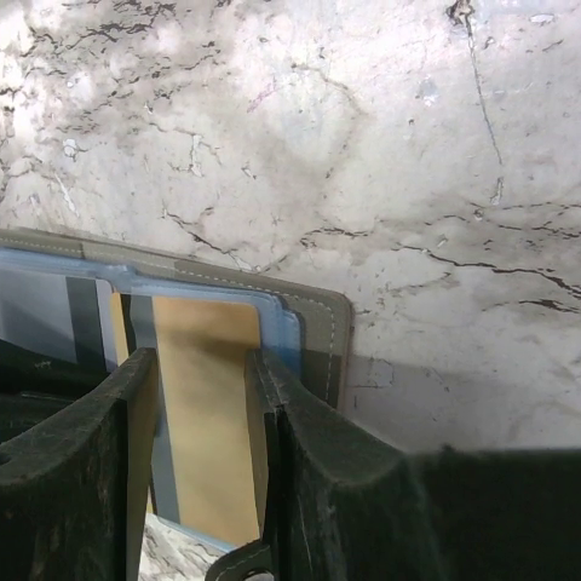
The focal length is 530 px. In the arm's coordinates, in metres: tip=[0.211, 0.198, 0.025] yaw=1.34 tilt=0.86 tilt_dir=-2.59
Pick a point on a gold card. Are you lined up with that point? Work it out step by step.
Gold card: at (200, 363)
Spot straight below the gripper: (229, 345)
Error right in the image ≈ -0.011 m
Error up in the image ≈ -0.009 m
Image right, in the arm's axes = (cos(yaw), sin(yaw)) = (cos(1.34), sin(1.34)) = (0.229, 0.973)
Image up, in the arm's axes = (-sin(yaw), cos(yaw)) = (-0.973, 0.229)
Move = error right * image right + error up * image up = -0.011 * (0.229, 0.973) + (-0.009) * (-0.973, 0.229) = (0.006, -0.013) m
Goal = tip + move = (0.211, 0.198) + (0.006, -0.013) = (0.217, 0.185) m
Distance to move = sqrt(0.006^2 + (-0.013)^2) = 0.014 m
Lined up (within 0.02 m)? 0.014 < 0.02, so yes
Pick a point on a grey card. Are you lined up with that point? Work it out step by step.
Grey card: at (26, 309)
Spot straight below the gripper: (229, 345)
Error right in the image ≈ -0.104 m
Error up in the image ≈ -0.010 m (measured parallel to the ground, though from here the point appears above the landing spot)
Image right, in the arm's axes = (cos(yaw), sin(yaw)) = (cos(1.34), sin(1.34)) = (0.229, 0.973)
Image up, in the arm's axes = (-sin(yaw), cos(yaw)) = (-0.973, 0.229)
Move = error right * image right + error up * image up = -0.104 * (0.229, 0.973) + (-0.010) * (-0.973, 0.229) = (-0.014, -0.103) m
Goal = tip + move = (0.211, 0.198) + (-0.014, -0.103) = (0.197, 0.095) m
Distance to move = sqrt((-0.014)^2 + (-0.103)^2) = 0.104 m
Lined up (within 0.02 m)? 0.104 >= 0.02, so no
